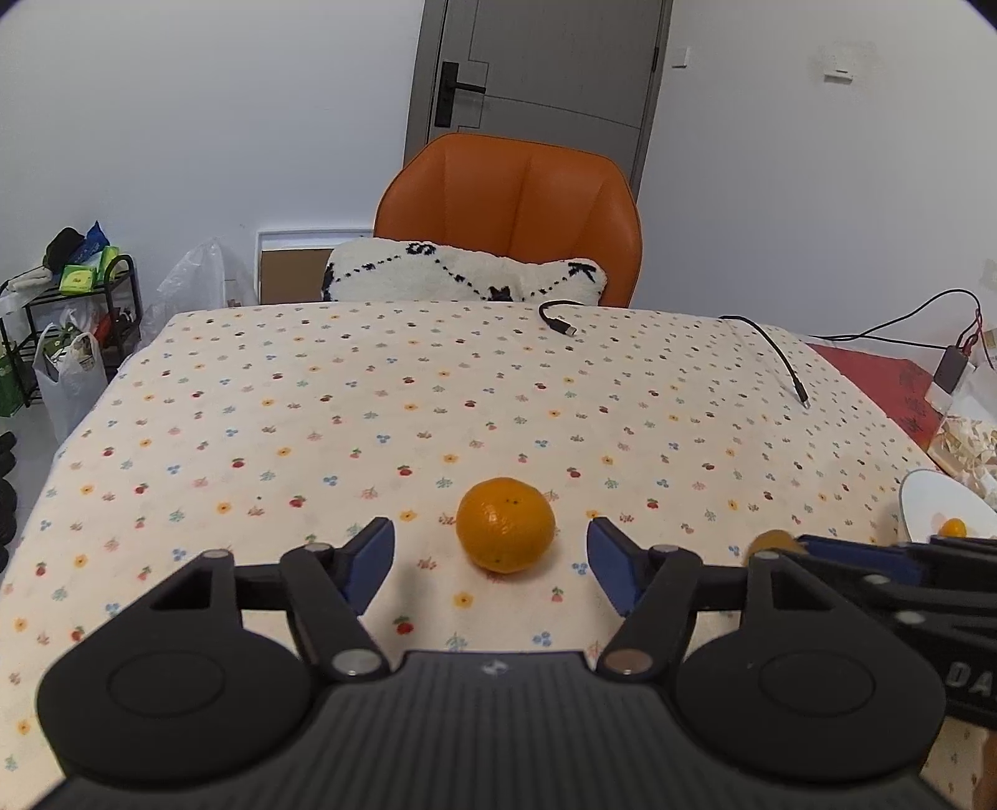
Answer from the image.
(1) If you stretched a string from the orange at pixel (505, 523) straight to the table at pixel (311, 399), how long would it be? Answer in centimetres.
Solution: Just about 15.7 cm.
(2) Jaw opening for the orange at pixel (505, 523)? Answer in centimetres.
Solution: Best guess: 4.0 cm.
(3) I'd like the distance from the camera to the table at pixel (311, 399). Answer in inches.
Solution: Its depth is about 10.5 in.
